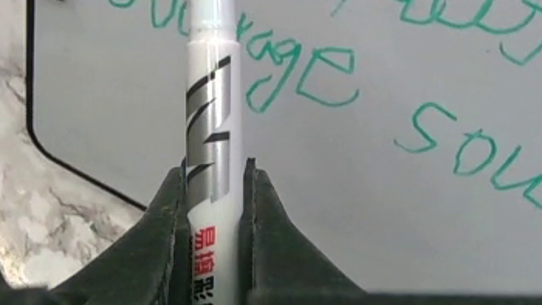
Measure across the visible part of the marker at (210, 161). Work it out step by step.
Physical span ≈ 1.0 cm
Opposite edges: (186, 161), (243, 161)
Apparent span = 243 − 186 = 57 px
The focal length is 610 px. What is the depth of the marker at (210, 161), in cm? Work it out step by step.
Distance = focal length × physical span ÷ apparent span = 610 × 1.0 ÷ 57 = 10.7 cm
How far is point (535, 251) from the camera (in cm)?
31.5
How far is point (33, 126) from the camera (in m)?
0.44
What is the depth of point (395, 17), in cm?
27.8
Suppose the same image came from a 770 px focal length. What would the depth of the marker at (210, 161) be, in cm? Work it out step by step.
Distance = focal length × physical span ÷ apparent span = 770 × 1.0 ÷ 57 = 13.5 cm
